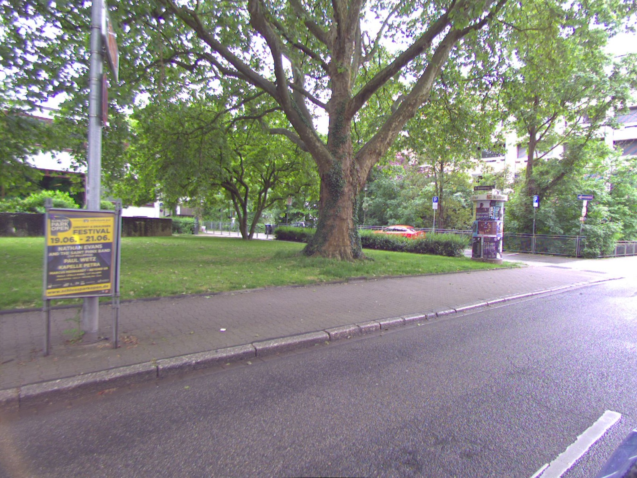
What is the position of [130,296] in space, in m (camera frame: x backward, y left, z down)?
(-6.91, 3.25, 0.95)

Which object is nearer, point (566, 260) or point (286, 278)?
point (286, 278)

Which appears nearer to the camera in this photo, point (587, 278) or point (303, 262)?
point (303, 262)

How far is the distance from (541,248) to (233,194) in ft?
72.0

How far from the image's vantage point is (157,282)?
7.88m

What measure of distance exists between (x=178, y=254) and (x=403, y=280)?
7.77 metres

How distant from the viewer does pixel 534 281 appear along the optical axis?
38.4ft

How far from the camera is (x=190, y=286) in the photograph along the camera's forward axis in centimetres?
780

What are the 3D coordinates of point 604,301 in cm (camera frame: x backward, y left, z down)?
(-888, -652, 136)

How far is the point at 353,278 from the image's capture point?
10.0 metres

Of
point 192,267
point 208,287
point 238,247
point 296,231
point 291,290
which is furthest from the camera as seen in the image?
point 296,231

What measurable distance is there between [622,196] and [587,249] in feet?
28.0

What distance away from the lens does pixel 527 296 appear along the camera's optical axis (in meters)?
9.53

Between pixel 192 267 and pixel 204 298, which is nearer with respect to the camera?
pixel 204 298

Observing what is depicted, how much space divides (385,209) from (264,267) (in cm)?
2693

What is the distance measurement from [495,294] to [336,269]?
393 cm

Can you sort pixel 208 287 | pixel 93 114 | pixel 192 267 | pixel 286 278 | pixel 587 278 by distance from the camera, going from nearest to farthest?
1. pixel 93 114
2. pixel 208 287
3. pixel 286 278
4. pixel 192 267
5. pixel 587 278

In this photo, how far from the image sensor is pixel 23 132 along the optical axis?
38.8 ft

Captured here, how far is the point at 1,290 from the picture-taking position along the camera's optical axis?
6472mm

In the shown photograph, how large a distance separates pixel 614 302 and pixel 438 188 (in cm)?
2422

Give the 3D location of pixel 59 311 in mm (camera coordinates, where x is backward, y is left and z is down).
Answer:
(-5938, 3824, 1028)

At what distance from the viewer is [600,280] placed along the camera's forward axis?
13007mm

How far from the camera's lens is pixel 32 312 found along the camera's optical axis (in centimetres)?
580
